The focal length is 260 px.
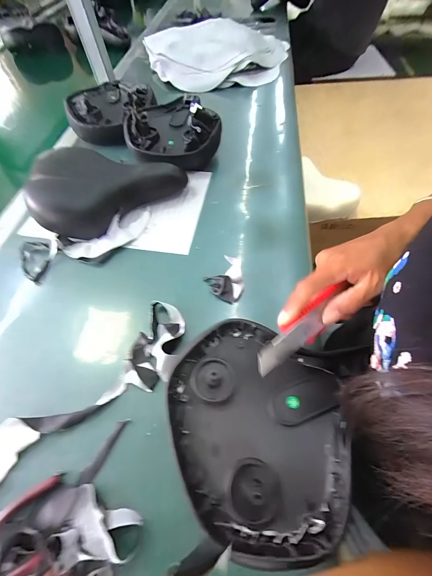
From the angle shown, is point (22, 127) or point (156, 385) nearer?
point (156, 385)

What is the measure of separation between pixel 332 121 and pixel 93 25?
88.4 centimetres

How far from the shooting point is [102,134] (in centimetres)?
54.4

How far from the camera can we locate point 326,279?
239 millimetres

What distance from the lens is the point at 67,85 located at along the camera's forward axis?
1.02 meters

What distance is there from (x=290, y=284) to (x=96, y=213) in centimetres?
32.8

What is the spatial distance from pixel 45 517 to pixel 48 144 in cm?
153.9

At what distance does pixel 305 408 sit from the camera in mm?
238

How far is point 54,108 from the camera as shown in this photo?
1103 millimetres

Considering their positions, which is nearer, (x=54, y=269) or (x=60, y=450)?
(x=60, y=450)

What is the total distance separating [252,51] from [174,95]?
246mm

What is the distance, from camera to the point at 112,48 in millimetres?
923

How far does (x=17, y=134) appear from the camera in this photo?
1.16 m

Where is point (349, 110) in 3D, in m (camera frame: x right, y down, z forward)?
(0.573, -0.761, 1.111)

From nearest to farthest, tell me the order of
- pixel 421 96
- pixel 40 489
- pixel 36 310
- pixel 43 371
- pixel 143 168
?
pixel 40 489, pixel 43 371, pixel 36 310, pixel 143 168, pixel 421 96

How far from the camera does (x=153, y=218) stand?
17.71 inches

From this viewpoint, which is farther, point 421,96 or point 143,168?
point 421,96

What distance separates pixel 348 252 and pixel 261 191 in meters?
0.26

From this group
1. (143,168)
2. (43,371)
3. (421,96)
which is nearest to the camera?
(43,371)

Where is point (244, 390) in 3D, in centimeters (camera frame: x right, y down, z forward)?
(2.8, 9.9, 25.0)

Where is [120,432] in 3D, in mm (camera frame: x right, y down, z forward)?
(-101, 154, 275)

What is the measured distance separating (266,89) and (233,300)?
71.2cm

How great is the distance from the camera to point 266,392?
0.25 metres
